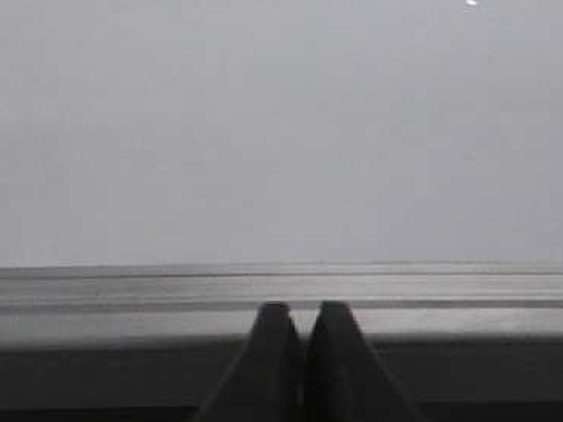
How far does the camera sit from point (11,323) in millimetres? Leave out the unit.
184
distance from camera to point (453,45) in millimetres? Leave out the unit.
206
In three-dimensional space, how far apart are point (402,74) and point (192,29) in millimetres? Leave out the unit.
59
camera to point (192,29) distance pls
(Unit: millimetres) Leave out the unit.
205
